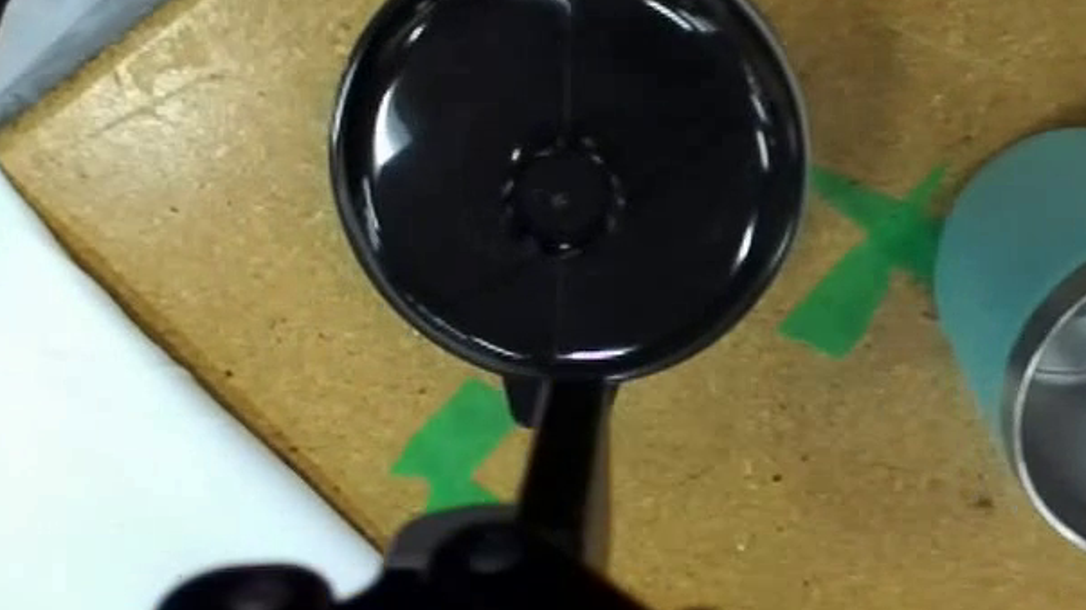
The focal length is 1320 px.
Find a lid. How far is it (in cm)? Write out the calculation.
Pixel: (564, 141)
Opposite edges: (334, 144), (804, 156)
Size in the image = sqrt((804 - 334)^2 + (156 - 144)^2) = 470 px
Physical size: about 11.5 cm
Distance from the camera = focal length * physical size / size in the image = 1320 * 11.5 / 470 = 32.3 cm
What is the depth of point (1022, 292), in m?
0.34
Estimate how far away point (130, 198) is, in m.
0.41
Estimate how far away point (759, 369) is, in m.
0.44
